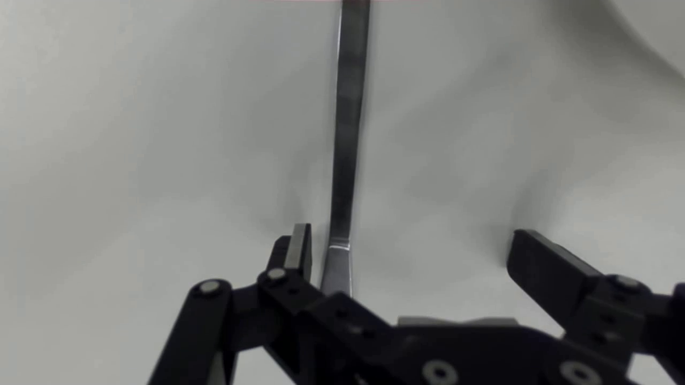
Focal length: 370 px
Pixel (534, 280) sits 14 cm from the camera.
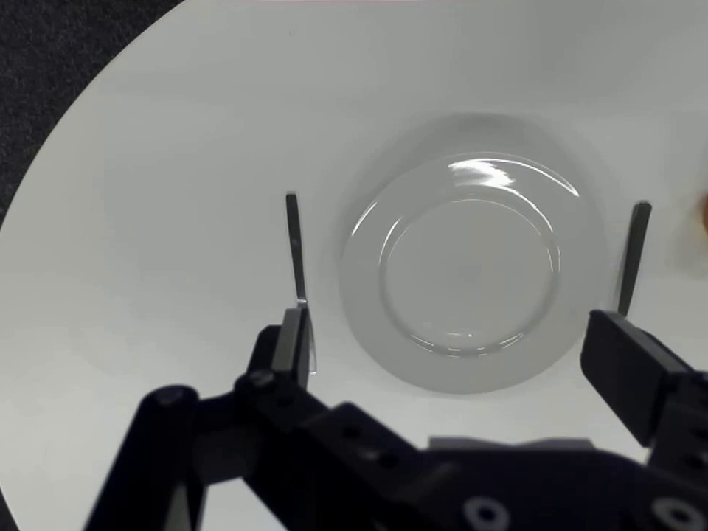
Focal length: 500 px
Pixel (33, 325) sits 55 cm from the camera.
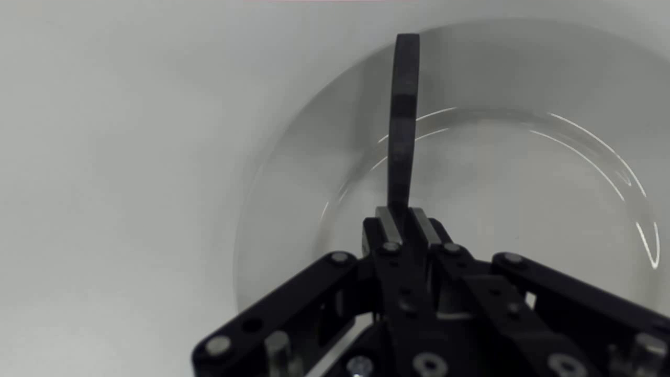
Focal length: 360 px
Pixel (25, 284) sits 22 cm from the camera.
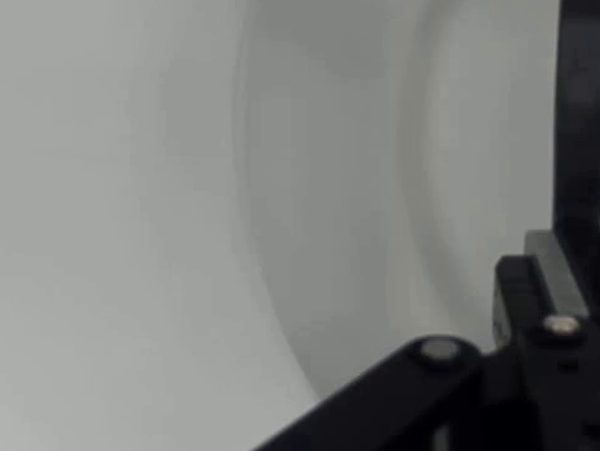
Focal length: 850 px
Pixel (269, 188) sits 21 cm from the camera.
